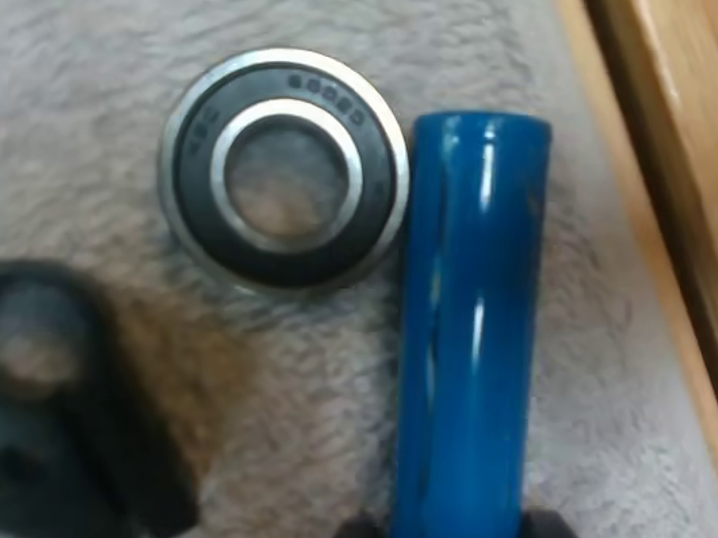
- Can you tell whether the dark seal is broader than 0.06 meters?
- no
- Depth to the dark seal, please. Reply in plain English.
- About 0.100 meters from the camera.
